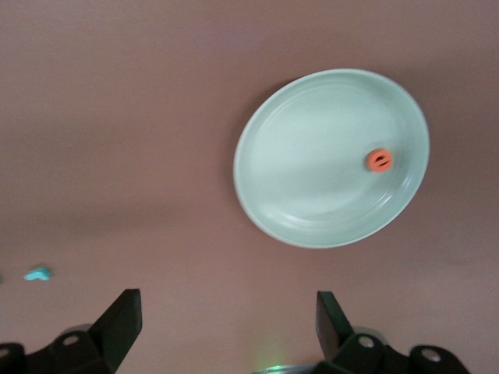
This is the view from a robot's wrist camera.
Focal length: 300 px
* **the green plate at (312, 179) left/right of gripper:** right
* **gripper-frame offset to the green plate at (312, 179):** right by 8.0 cm; up by 4.9 cm; forward by 17.8 cm
